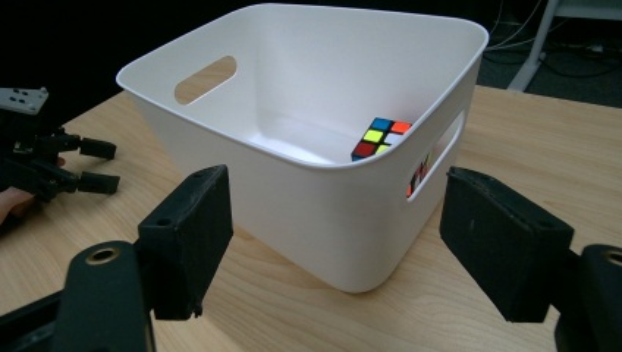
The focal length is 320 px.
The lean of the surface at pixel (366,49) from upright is 5 degrees.
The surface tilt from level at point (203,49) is 86 degrees.
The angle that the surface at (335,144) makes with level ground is 3 degrees.
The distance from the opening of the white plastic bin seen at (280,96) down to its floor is 0.14 m.
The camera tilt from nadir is 46 degrees.
